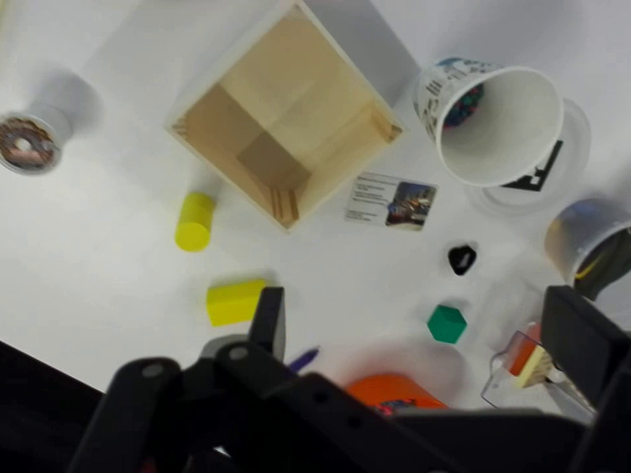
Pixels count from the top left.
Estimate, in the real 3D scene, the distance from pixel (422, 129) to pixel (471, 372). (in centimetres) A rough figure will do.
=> It comes to 34 cm.
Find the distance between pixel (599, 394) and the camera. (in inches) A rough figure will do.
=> It's about 5 in away.
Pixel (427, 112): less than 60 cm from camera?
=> Yes
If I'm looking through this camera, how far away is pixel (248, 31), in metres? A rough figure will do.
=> The depth is 0.38 m.
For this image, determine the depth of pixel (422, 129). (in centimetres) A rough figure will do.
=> 45 cm, roughly.
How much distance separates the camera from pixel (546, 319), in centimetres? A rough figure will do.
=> About 16 cm from the camera.
